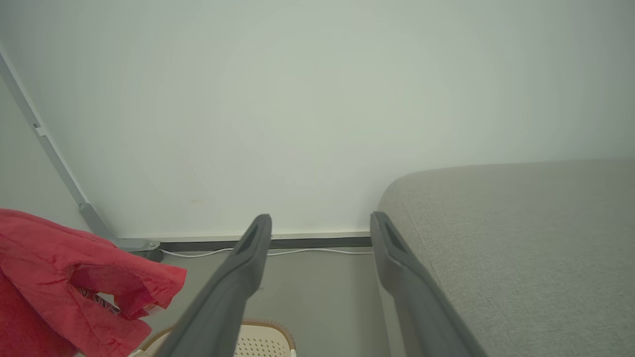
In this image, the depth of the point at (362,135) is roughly 26.6 inches.
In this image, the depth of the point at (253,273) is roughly 3.4 inches.
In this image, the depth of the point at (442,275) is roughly 12.0 inches.
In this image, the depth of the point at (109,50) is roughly 23.6 inches.
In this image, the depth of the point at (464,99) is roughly 23.9 inches.
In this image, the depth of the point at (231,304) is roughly 2.8 inches.
